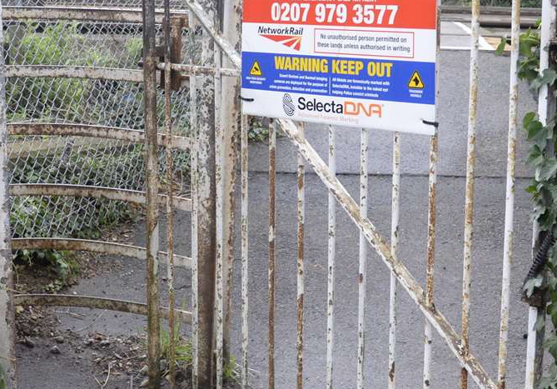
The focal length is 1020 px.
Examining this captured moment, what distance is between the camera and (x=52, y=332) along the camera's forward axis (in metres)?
5.67

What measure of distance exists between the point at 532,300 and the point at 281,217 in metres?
4.56

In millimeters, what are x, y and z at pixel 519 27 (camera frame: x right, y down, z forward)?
(782, -547, 3392)

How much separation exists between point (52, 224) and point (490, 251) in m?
3.08

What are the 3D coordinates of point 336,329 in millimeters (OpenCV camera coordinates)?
(327, 770, 5936)

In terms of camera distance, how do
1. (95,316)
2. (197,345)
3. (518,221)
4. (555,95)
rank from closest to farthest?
(555,95), (197,345), (95,316), (518,221)

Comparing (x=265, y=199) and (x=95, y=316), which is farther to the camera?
(x=265, y=199)

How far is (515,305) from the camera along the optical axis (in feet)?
20.5

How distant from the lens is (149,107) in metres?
4.64

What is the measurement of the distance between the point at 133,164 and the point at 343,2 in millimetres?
4021

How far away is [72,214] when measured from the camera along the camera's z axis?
7109mm

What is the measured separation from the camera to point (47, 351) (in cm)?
544

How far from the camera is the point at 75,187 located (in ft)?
17.9

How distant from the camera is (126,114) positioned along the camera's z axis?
7653mm

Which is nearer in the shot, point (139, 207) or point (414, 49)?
point (414, 49)

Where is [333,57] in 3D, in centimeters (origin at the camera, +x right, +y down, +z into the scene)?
(20, -52, 382)

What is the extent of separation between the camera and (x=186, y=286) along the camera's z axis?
663cm

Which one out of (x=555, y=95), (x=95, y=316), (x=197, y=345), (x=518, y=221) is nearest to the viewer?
(x=555, y=95)

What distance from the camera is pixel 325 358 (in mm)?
5457

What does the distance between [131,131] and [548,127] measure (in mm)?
2392

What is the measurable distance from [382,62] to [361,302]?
37.3 inches

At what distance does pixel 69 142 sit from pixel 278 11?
12.1 feet

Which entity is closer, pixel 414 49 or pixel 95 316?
pixel 414 49
